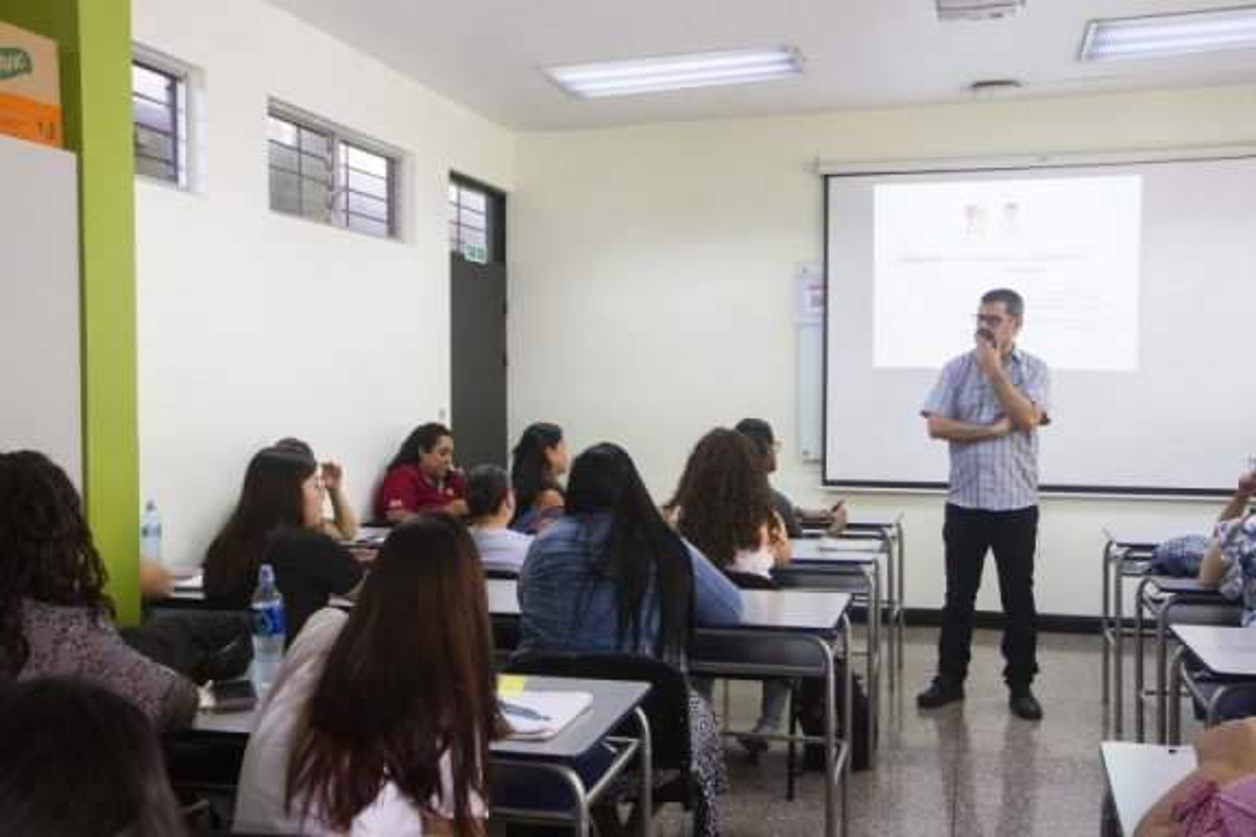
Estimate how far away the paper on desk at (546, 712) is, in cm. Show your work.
Endpoints: (498, 701), (592, 701)
True span ~ 17.5 cm
Apparent span = 592 - 498 = 94 px
Focal length ~ 1190 px
Distance from the camera = focal length * true span / apparent span = 1190 * 17.5 / 94 = 221.5 cm
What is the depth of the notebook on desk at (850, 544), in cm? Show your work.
Endpoints: (819, 543), (881, 545)
True span ~ 25.0 cm
Apparent span = sqrt((881 - 819)**2 + (545 - 543)**2) = 62 px
Distance from the camera = focal length * true span / apparent span = 1190 * 25.0 / 62 = 479.8 cm
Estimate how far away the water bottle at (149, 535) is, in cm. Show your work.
Endpoints: (151, 498), (151, 561)
True span ~ 22.6 cm
Apparent span = 561 - 498 = 63 px
Distance from the camera = focal length * true span / apparent span = 1190 * 22.6 / 63 = 426.9 cm
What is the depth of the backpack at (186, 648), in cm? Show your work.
Endpoints: (119, 632), (251, 632)
True span ~ 28.8 cm
Apparent span = 251 - 119 = 132 px
Distance from the camera = focal length * true span / apparent span = 1190 * 28.8 / 132 = 259.6 cm
